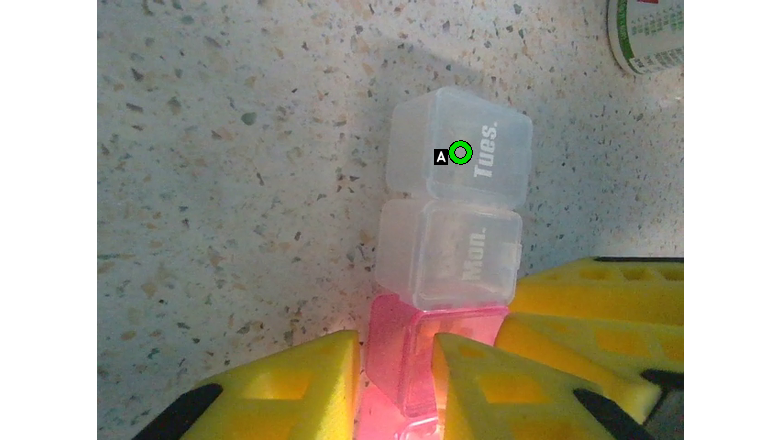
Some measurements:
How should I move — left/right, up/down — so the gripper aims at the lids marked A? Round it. right 2 centimeters; up 5 centimeters
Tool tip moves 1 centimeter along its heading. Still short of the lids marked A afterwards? yes
